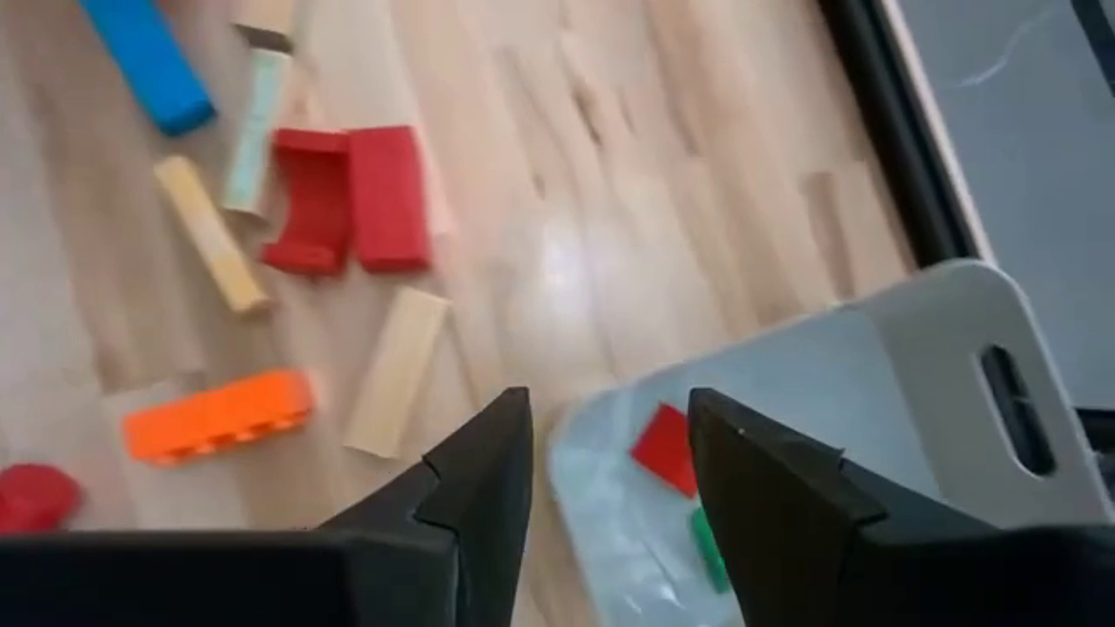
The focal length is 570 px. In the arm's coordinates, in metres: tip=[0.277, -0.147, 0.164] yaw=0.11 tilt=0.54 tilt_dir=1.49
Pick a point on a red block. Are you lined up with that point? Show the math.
Red block: at (385, 164)
Going straight down, the gripper lands at: (549, 413)
Offset right in the image ≈ -0.076 m
Offset up in the image ≈ 0.110 m
Image right, in the arm's axes = (cos(yaw), sin(yaw)) = (cos(0.11), sin(0.11)) = (0.994, 0.110)
Image up, in the arm's axes = (-sin(yaw), cos(yaw)) = (-0.110, 0.994)
Move = offset right × image right + offset up × image up = -0.076 × (0.994, 0.110) + 0.110 × (-0.110, 0.994) = (-0.088, 0.101) m
Goal = tip + move = (0.277, -0.147) + (-0.088, 0.101) = (0.189, -0.046) m
Length of the move = √((-0.088)² + 0.101²) = 0.134 m
Lined up (within 0.02 m)? 0.134 ≥ 0.02, so no
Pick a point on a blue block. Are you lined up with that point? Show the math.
Blue block: at (145, 58)
Going straight down, the gripper lands at: (549, 413)
Offset right in the image ≈ -0.191 m
Offset up in the image ≈ 0.163 m
Image right, in the arm's axes = (cos(yaw), sin(yaw)) = (cos(0.11), sin(0.11)) = (0.994, 0.110)
Image up, in the arm's axes = (-sin(yaw), cos(yaw)) = (-0.110, 0.994)
Move = offset right × image right + offset up × image up = -0.191 × (0.994, 0.110) + 0.163 × (-0.110, 0.994) = (-0.208, 0.141) m
Goal = tip + move = (0.277, -0.147) + (-0.208, 0.141) = (0.069, -0.006) m
Length of the move = √((-0.208)² + 0.141²) = 0.251 m
Lined up (within 0.02 m)? 0.251 ≥ 0.02, so no
